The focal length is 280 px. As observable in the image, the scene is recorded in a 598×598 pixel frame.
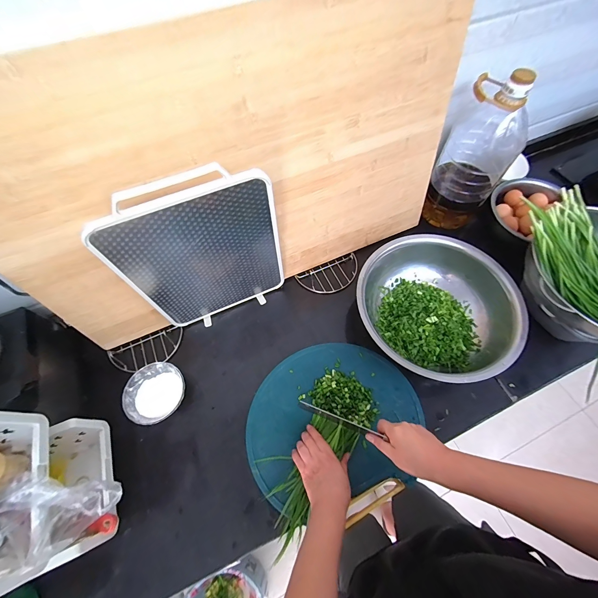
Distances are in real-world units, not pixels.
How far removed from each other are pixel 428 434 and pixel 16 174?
0.71 m

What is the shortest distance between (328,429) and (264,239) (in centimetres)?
39.5

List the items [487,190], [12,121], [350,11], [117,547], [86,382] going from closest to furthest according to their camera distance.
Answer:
[12,121] → [350,11] → [117,547] → [86,382] → [487,190]

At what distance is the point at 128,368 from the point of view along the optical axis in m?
0.66

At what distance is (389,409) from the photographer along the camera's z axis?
1.966 ft

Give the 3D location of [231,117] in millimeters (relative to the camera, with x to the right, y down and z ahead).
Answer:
(-104, -281, 438)

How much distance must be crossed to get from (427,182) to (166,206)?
0.62m

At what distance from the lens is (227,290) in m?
0.66

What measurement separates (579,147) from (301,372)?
1.14 meters

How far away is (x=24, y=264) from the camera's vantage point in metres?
0.47

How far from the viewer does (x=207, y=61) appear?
38.0 centimetres

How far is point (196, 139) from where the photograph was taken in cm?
44.3

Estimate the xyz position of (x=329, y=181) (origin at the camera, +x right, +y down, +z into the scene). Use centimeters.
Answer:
(6.4, -24.7, 59.4)

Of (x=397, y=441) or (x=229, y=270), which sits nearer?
(x=397, y=441)

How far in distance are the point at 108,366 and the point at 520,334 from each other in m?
0.93

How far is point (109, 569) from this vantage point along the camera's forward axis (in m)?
0.50

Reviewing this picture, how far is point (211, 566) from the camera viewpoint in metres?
0.49

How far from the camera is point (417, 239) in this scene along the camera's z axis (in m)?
0.69

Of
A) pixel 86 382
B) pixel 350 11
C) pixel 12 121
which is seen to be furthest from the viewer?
pixel 86 382

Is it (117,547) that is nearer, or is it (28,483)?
(28,483)

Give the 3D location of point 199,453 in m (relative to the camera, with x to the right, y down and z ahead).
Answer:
(-0.209, 0.323, 0.593)

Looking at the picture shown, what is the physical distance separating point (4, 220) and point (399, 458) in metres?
0.69

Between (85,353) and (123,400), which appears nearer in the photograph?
(123,400)
